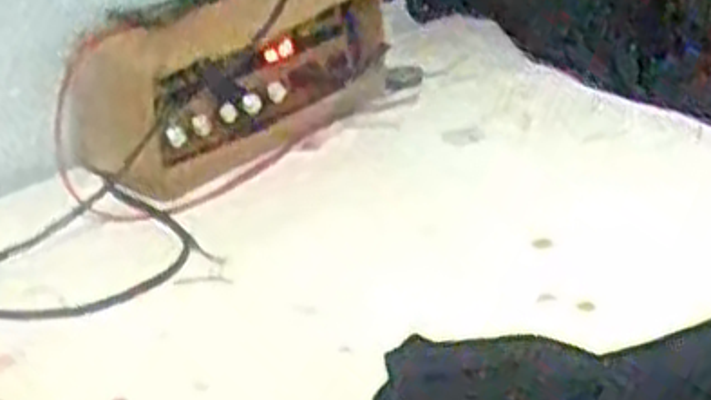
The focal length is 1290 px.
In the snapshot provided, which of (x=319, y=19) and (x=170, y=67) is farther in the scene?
(x=319, y=19)

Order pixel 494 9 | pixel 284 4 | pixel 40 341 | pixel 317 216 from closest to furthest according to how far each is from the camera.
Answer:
pixel 40 341
pixel 317 216
pixel 284 4
pixel 494 9

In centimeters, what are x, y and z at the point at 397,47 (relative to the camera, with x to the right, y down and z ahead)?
(2.6, -9.5, 81.3)

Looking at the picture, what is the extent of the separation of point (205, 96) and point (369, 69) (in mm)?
123

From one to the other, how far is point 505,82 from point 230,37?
0.580ft

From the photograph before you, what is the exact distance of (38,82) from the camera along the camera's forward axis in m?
0.723

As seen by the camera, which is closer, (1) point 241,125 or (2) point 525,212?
(2) point 525,212

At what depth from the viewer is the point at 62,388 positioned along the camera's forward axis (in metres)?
0.554

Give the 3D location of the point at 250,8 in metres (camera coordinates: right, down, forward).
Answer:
(-0.058, -0.106, 0.715)

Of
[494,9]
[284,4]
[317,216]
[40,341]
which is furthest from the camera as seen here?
[494,9]

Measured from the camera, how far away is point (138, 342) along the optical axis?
563mm

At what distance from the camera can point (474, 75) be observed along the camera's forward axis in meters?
0.790

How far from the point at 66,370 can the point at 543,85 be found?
34.8 cm

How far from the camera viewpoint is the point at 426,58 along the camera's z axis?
31.77 inches

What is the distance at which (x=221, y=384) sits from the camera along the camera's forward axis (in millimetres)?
530

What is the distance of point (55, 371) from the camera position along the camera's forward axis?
567 mm

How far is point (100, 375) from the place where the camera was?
1.817 feet

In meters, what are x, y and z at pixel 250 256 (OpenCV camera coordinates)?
(-0.052, 0.028, 0.638)

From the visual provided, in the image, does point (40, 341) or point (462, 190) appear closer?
point (40, 341)

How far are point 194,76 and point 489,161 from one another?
165mm

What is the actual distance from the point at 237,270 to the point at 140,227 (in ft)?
0.227

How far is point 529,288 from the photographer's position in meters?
0.583

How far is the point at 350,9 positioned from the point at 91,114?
0.571 feet
